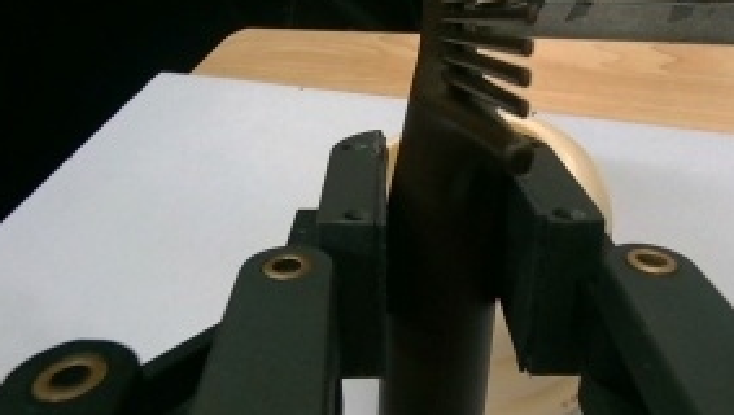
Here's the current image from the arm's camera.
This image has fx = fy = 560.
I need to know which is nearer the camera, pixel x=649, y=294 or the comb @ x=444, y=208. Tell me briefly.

Between pixel x=649, y=294 and the comb @ x=444, y=208, the lens is nearest to pixel x=649, y=294.

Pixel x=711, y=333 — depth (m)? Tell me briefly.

From where the picture was taken, pixel x=711, y=333 is about 0.060 m away.

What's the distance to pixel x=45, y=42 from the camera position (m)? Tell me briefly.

The z-distance from the camera to pixel x=45, y=42 is 0.963 m.

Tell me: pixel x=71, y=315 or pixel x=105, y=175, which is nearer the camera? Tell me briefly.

Between pixel x=71, y=315 and pixel x=105, y=175, the one closer to the camera is pixel x=71, y=315.

